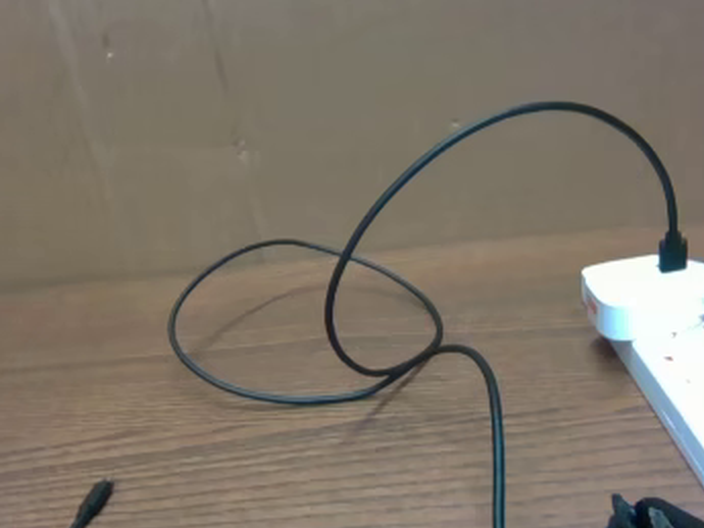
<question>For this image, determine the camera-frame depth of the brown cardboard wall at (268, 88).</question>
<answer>About 58.5 centimetres.</answer>
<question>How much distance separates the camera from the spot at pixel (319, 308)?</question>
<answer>It's 54.8 centimetres away.</answer>
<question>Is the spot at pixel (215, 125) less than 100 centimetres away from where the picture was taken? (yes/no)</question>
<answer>Yes.</answer>
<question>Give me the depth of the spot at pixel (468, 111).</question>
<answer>Maybe 57.8 centimetres.</answer>
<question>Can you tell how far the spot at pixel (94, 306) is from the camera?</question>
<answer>The spot at pixel (94, 306) sits about 62.0 centimetres away.</answer>
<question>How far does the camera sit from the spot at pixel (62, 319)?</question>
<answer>The spot at pixel (62, 319) sits about 60.7 centimetres away.</answer>
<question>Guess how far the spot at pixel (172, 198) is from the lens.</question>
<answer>It's 63.9 centimetres away.</answer>
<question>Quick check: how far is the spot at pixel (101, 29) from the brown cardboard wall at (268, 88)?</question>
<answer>Around 15.8 centimetres.</answer>
